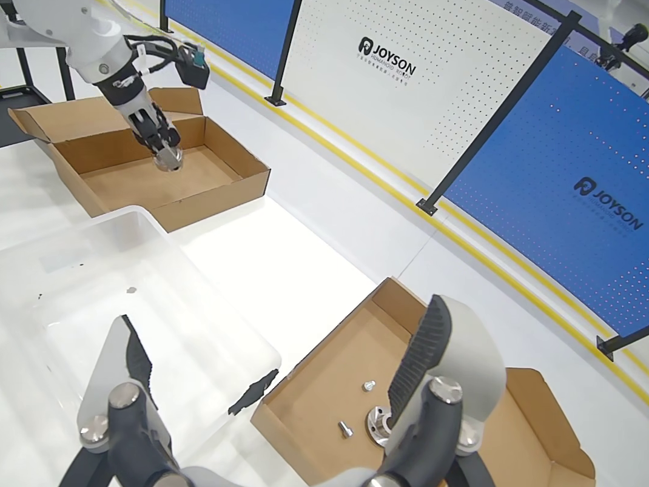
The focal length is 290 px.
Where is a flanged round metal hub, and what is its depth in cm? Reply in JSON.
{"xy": [379, 424], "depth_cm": 40.1}
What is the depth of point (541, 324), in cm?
163.7
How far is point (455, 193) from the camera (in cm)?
176.8
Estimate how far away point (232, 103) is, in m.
2.109
